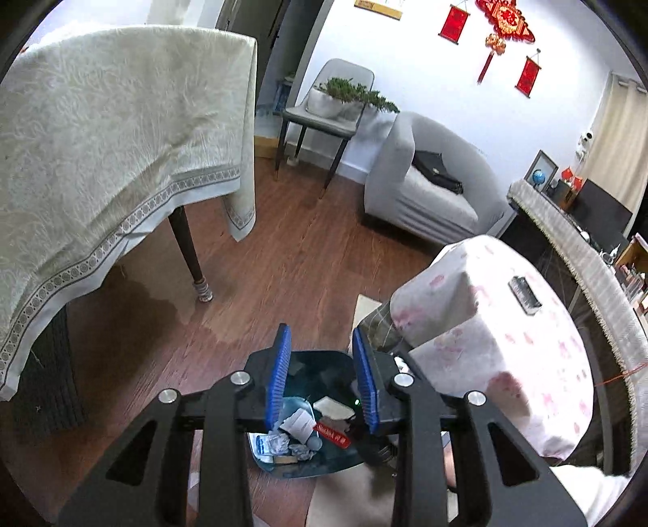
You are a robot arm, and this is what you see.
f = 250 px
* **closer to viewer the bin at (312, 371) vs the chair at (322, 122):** bin
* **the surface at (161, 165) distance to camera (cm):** 27
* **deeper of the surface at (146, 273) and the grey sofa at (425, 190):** grey sofa at (425, 190)
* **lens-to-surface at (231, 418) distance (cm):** 6
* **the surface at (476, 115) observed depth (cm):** 120
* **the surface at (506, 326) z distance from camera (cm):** 27
